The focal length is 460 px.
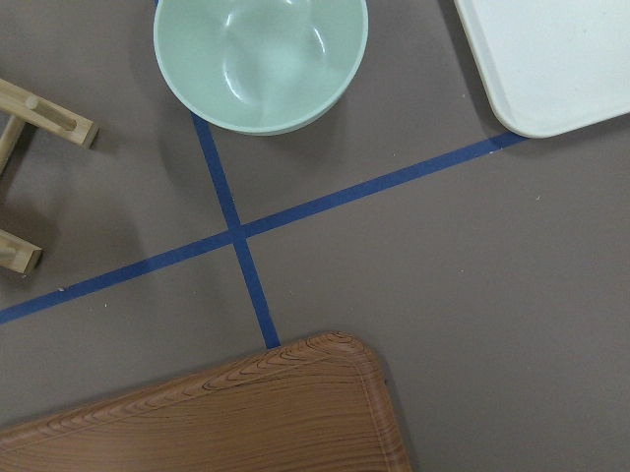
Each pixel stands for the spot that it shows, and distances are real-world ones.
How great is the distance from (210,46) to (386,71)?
0.416 ft

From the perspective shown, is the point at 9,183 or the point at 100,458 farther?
the point at 9,183

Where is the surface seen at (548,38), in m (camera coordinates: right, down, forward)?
(0.166, -0.142, 0.324)

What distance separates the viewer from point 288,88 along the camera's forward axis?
328 mm

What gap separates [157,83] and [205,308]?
17.3cm

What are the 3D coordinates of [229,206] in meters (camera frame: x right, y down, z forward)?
(-0.062, -0.023, 0.333)

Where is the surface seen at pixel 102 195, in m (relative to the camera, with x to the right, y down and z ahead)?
(-0.158, -0.032, 0.340)

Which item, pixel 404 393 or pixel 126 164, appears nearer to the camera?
pixel 404 393

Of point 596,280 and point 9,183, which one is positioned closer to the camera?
point 596,280

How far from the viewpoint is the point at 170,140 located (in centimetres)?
33.9

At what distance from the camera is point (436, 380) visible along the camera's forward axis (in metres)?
0.313

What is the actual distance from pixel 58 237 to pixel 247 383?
0.585ft

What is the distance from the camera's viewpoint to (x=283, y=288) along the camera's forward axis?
326 mm

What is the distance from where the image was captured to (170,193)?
1.104 feet

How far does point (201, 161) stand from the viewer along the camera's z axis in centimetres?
33.7

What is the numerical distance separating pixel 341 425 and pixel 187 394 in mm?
106

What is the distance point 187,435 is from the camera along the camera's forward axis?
309 millimetres

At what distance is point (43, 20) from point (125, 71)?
0.264ft

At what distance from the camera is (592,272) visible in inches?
12.30

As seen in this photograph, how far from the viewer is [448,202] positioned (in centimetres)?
32.2

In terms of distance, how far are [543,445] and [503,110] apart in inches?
9.04
